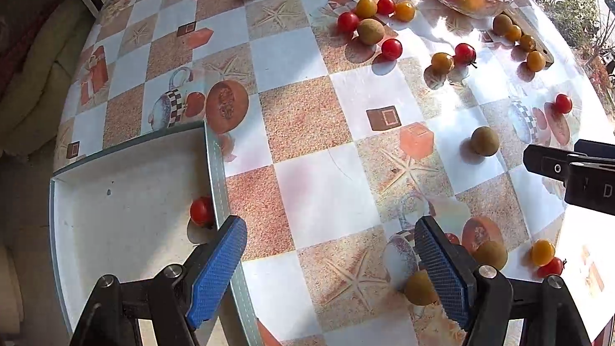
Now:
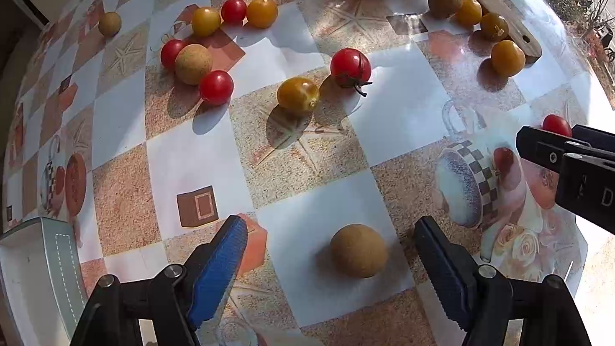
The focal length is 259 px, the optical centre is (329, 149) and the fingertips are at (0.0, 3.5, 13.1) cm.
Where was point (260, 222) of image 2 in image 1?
[429, 127]
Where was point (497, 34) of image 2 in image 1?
[530, 48]
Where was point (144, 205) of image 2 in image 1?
[333, 117]
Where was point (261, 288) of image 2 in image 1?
[432, 168]
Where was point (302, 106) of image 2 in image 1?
[449, 67]
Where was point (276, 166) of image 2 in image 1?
[433, 98]
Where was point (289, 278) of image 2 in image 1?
[448, 161]
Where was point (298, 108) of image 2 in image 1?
[445, 68]
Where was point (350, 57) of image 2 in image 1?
[467, 48]
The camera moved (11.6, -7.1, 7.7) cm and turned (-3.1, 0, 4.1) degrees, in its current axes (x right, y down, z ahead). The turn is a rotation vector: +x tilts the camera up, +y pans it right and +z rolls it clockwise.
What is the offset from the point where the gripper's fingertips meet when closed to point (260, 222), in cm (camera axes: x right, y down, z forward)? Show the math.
Match in image 1: (429, 127)
Lens distortion: small
Without the rotation = (429, 127) rotated by (3.1, 0, -4.1) degrees = (427, 106)
Disparity in x = 427 - 260 = 167 px
Pixels from centre = 427 - 329 = 98 px
Depth = (focal length · move right - pixels from centre · move ahead) / disparity = (259 · 11.6 - 98 · 7.7) / 167 = (3004.4 - 754.6) / 167 = 2249.8 / 167 = 13.5 cm
Right of the camera ≈ -3.8 cm
Down from the camera ≈ 4.0 cm
Offset = (right, down, depth) - fingertips = (-3.8, 4.0, 13.5) - (0.0, 3.5, 13.1) = (-3.8, 0.5, 0.4) cm
Between the fingers? maybe
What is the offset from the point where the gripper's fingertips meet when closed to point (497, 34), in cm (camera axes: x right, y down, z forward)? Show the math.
Match in image 1: (530, 48)
Lens distortion: too large to triangulate
Depth ≈ 14.2 cm
Right of the camera ≈ 11.9 cm
Down from the camera ≈ -8.1 cm
Offset = (right, down, depth) - fingertips = (11.9, -8.1, 14.2) - (0.0, 3.5, 13.1) = (11.9, -11.6, 1.1) cm
Between the fingers? no
